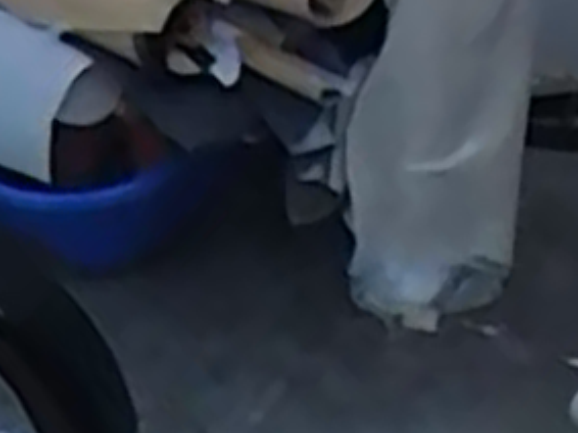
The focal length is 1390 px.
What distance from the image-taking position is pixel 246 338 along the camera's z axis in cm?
137.4

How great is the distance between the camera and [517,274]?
148.5 centimetres

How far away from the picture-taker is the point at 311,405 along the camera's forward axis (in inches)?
52.59

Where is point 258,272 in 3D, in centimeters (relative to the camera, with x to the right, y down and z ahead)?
(-3.0, 5.5, 137.7)

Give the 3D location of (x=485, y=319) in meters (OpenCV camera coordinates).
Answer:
(0.196, 0.103, 1.387)

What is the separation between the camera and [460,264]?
4.599 feet

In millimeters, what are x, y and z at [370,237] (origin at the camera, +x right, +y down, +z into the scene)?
(80, 21, 1375)

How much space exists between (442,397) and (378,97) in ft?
0.98

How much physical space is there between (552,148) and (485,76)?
31.3cm

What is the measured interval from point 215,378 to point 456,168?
0.31m

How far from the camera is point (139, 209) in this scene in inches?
53.71

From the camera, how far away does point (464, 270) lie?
4.603ft

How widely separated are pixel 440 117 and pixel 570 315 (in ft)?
0.88

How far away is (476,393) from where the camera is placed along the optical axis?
1300mm

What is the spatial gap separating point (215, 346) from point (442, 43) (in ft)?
1.19

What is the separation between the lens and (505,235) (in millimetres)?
1395

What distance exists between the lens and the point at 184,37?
130.3cm

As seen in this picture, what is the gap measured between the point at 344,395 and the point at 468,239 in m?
0.20
